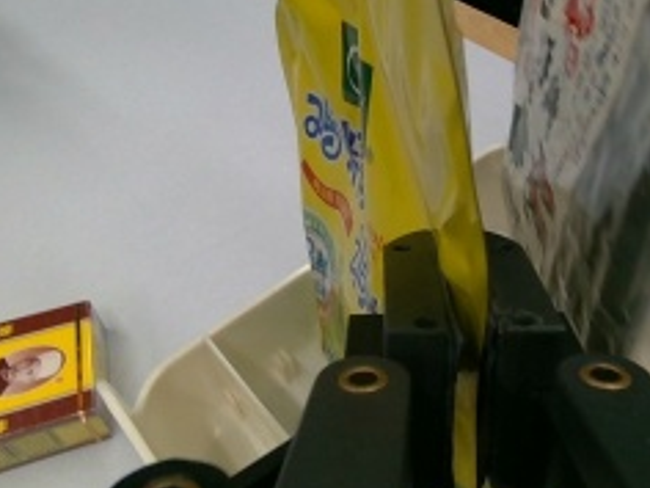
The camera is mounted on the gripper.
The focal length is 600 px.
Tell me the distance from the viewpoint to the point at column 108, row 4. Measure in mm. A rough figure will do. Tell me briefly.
Around 528 mm.

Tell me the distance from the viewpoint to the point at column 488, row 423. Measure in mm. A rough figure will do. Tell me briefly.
Around 81 mm.

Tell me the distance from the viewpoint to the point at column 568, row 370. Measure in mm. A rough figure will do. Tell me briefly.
Around 70 mm.

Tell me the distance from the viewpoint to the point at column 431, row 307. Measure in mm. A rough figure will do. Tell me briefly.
Around 83 mm.

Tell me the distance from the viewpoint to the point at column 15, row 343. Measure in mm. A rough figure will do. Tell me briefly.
Around 274 mm.

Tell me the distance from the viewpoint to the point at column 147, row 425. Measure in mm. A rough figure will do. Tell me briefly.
Around 211 mm.

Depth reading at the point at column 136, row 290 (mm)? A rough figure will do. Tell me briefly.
Close to 318 mm.

